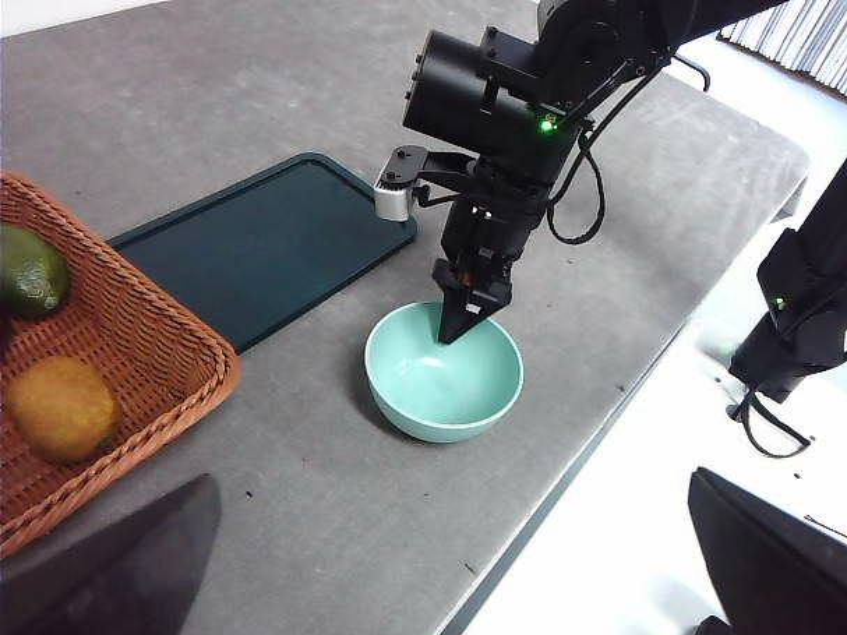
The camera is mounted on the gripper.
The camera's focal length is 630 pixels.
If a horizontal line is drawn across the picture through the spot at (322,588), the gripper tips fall above it.
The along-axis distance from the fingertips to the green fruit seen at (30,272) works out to 33.0 centimetres.
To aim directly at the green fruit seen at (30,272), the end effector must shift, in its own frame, down.
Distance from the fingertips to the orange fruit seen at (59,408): 36.1 centimetres.
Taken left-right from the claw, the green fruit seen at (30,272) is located 30.2 centimetres to the left.
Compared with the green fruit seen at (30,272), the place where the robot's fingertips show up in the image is lower.
